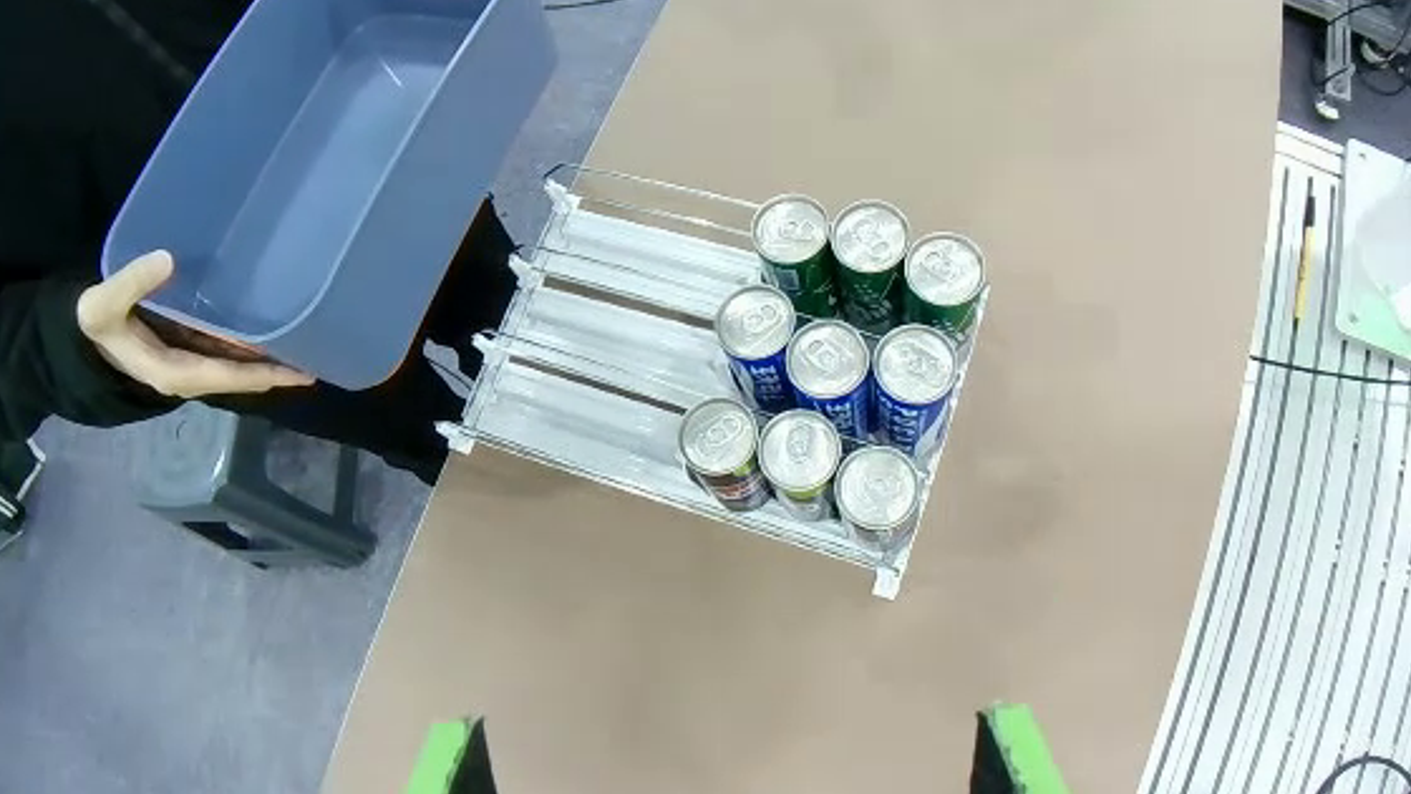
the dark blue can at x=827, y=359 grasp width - 5 centimeters
